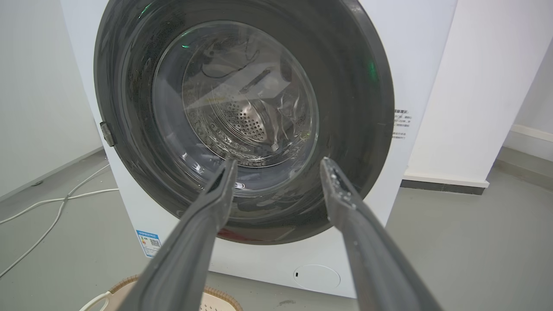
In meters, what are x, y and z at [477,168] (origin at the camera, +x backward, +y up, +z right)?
(-0.894, -0.069, 0.894)

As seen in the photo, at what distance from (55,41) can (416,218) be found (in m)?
1.721

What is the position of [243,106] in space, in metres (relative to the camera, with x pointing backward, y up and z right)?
(-0.406, 0.089, -0.058)

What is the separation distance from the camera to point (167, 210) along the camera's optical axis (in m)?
0.457

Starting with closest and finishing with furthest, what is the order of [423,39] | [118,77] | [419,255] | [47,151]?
[423,39] → [118,77] → [419,255] → [47,151]

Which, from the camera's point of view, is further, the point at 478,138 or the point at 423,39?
the point at 478,138

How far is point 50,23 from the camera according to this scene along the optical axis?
86.4 centimetres

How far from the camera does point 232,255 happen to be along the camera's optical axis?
557 mm

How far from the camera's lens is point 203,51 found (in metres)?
0.350

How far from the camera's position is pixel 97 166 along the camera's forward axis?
1.191 meters

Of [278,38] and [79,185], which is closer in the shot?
[278,38]

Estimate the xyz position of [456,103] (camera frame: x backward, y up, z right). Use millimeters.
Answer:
(-794, 191, 703)

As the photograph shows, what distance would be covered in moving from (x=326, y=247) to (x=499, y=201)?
99.5cm

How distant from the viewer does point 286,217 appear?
39.3 cm

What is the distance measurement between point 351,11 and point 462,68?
2.592 feet

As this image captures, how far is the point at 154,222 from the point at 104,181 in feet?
2.477

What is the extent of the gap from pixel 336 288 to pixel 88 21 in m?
0.774

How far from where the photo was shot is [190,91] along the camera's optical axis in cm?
39.9

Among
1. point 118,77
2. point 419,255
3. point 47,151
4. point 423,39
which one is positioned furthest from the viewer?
point 47,151

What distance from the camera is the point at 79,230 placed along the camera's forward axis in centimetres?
77.4

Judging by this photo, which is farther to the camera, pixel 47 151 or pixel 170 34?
pixel 47 151

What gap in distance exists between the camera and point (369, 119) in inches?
11.17

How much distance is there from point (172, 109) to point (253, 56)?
190mm
